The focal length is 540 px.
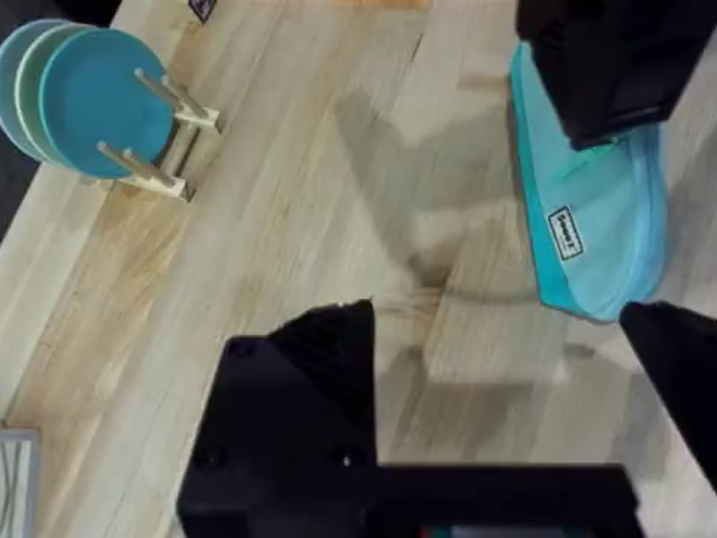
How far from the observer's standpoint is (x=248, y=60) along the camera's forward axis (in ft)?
1.646

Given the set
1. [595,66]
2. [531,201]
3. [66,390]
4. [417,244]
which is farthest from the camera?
[66,390]

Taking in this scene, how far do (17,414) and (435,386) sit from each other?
0.353 meters

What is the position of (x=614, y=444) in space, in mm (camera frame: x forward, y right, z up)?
(348, 167, -114)

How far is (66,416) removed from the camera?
45.3 cm

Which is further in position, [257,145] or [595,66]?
[257,145]

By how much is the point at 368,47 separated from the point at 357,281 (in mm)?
209

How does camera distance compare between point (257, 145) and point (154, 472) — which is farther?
point (257, 145)

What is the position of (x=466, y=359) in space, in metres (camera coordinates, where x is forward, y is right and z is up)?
(0.385, 0.077, -0.064)

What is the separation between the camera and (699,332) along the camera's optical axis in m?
0.139

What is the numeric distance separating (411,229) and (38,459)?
35.5cm

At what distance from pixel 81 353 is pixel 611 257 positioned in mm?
418

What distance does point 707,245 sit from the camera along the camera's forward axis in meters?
0.365

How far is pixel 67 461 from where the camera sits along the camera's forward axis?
443 millimetres

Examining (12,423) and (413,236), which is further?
(12,423)

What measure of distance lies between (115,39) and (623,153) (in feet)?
1.212

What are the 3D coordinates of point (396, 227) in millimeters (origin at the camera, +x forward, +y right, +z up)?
(424, 30, 32)

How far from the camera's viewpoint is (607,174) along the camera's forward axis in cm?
30.8

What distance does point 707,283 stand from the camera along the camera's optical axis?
35.9 centimetres

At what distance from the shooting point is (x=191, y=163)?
48.7 centimetres

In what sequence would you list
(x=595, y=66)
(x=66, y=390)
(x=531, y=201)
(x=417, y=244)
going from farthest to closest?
(x=66, y=390) → (x=417, y=244) → (x=531, y=201) → (x=595, y=66)

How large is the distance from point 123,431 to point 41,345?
0.114 metres

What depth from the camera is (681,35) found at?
180 millimetres
